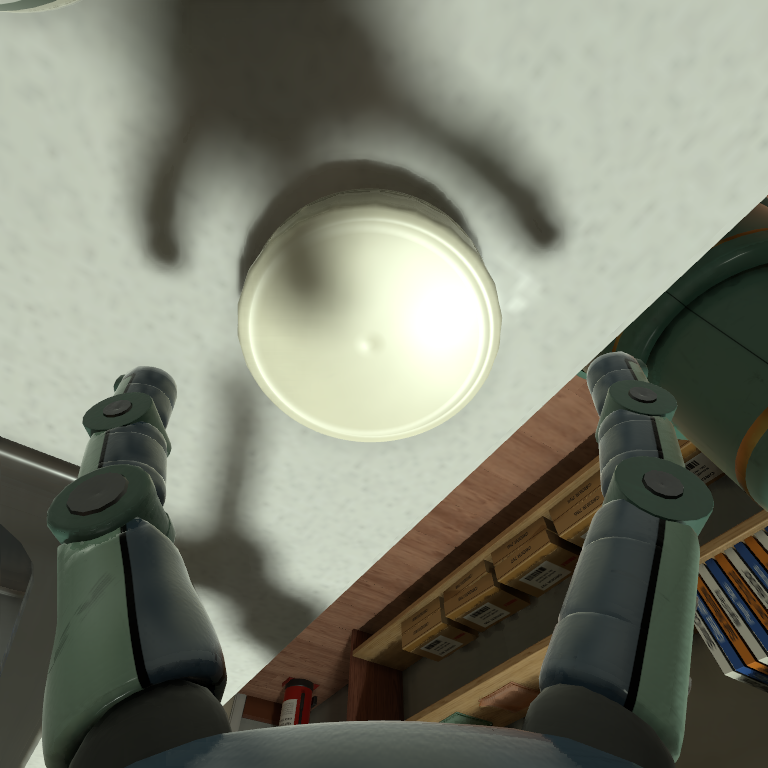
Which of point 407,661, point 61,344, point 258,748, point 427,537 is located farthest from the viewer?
point 407,661

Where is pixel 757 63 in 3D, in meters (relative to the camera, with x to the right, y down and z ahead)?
(0.082, -0.070, 0.094)

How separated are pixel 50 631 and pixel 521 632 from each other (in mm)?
1636

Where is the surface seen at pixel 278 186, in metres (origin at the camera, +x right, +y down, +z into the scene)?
(-0.026, -0.050, 0.107)

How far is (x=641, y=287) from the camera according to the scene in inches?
4.80

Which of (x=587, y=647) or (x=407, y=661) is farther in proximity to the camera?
(x=407, y=661)

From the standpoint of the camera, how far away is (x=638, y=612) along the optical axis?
0.140 ft

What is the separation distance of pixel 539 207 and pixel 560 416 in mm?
1295

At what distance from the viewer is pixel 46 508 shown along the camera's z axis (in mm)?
169

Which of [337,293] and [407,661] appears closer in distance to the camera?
[337,293]

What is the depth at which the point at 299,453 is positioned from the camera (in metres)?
0.16

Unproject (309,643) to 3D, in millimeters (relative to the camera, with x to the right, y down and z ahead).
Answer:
(-359, 1250, 2055)

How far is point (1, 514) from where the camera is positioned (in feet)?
0.56

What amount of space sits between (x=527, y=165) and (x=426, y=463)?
0.334 feet

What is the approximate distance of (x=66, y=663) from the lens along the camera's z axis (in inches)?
1.58

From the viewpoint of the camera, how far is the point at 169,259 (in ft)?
0.39

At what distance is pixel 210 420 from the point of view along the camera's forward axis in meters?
0.15

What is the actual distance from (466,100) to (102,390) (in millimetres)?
138

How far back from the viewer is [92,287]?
12.2cm

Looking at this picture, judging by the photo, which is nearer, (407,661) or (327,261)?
(327,261)

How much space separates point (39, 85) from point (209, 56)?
0.130 ft

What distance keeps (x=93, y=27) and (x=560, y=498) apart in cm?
144.1

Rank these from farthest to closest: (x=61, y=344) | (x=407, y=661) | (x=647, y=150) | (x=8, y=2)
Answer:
1. (x=407, y=661)
2. (x=61, y=344)
3. (x=647, y=150)
4. (x=8, y=2)
